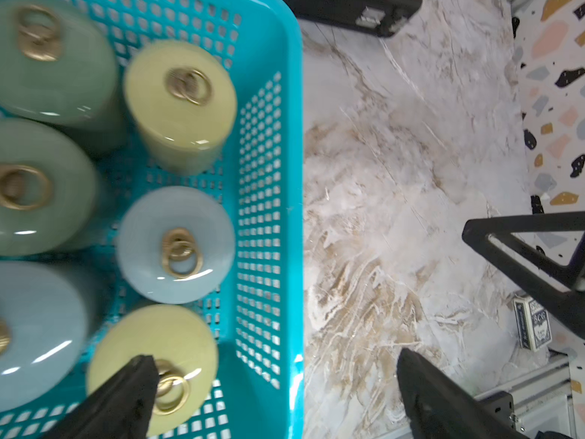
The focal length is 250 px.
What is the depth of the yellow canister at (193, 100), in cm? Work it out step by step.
Physical size ≈ 7.5 cm
Edge pixels: (137, 124), (232, 84)
Size in the image = √((232 - 137)² + (124 - 84)²) = 103 px
Depth = focal length · physical size / size in the image = 250 · 7.5 / 103 = 18.2 cm
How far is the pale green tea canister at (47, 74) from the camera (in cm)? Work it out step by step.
Physical size ≈ 7.5 cm
Edge pixels: (25, 116), (82, 13)
Size in the image = √((82 - 25)² + (116 - 13)²) = 118 px
Depth = focal length · physical size / size in the image = 250 · 7.5 / 118 = 15.9 cm
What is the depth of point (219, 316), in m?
0.268
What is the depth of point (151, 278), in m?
0.166
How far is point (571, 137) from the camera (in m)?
0.508
